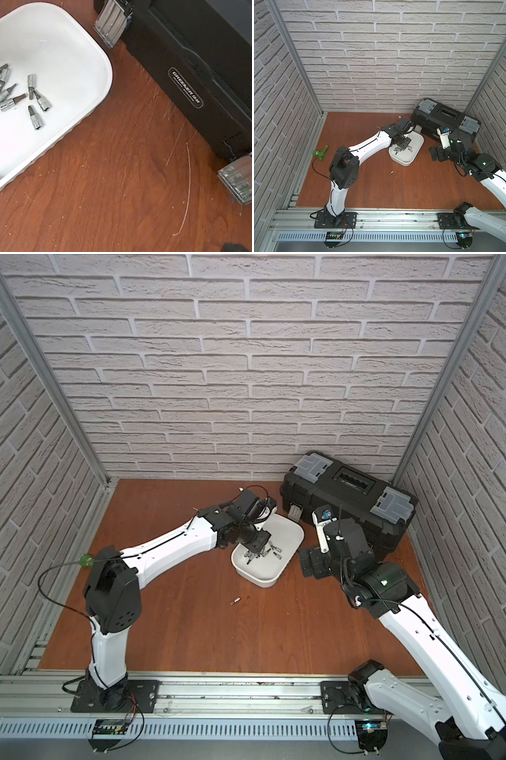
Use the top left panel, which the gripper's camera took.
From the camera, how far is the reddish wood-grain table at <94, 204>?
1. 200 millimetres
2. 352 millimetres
2
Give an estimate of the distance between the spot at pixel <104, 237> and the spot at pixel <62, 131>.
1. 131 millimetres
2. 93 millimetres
1
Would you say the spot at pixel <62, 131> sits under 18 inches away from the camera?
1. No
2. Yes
2
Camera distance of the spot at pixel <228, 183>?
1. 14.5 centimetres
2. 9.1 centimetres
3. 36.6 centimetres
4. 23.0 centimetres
3
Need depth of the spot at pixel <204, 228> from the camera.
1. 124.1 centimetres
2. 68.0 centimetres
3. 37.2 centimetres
3
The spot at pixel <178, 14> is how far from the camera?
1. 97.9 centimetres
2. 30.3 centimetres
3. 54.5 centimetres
2
